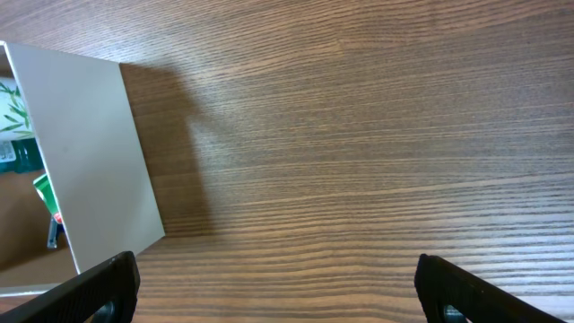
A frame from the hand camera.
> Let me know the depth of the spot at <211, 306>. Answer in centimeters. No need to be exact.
32 centimeters
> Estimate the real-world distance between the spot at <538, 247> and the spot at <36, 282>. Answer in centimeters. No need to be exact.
43 centimeters
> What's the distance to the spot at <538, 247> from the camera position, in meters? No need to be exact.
0.24 meters
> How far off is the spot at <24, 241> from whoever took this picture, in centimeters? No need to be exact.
34 centimeters
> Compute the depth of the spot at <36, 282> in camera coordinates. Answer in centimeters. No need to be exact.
25 centimeters
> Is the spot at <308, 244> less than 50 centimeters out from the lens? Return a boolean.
true
